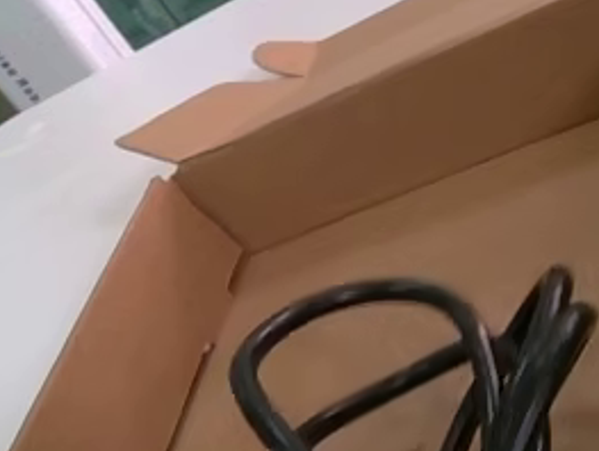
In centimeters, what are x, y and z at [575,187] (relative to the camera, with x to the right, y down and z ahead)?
(9.7, -1.3, 31.0)

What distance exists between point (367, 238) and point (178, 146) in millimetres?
96

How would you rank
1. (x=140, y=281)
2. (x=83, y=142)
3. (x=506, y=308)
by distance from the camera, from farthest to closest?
(x=83, y=142)
(x=140, y=281)
(x=506, y=308)

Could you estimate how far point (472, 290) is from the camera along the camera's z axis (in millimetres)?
295

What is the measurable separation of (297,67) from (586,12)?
0.228m

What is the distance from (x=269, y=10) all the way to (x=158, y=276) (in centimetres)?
39.5

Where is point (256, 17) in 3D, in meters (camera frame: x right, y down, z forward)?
(-0.032, -0.158, 0.705)

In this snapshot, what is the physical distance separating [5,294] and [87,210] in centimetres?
7.4

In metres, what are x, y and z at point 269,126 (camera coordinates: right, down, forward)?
(-0.011, -0.039, 0.365)

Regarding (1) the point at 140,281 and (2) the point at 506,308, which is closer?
(2) the point at 506,308

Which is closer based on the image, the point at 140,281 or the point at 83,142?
the point at 140,281

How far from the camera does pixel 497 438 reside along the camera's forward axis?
15.7 cm

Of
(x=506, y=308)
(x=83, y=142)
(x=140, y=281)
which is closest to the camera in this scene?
(x=506, y=308)

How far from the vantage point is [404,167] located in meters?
0.362

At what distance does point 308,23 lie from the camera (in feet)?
2.045

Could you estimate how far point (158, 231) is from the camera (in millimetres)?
363

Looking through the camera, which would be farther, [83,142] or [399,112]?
[83,142]

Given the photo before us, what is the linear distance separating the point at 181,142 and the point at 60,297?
5.71 inches

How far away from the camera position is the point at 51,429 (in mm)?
285

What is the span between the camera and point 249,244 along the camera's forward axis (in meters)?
0.395

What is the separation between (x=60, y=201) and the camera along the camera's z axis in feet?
2.070

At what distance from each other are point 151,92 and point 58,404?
1.480ft

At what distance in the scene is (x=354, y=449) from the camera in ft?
0.877
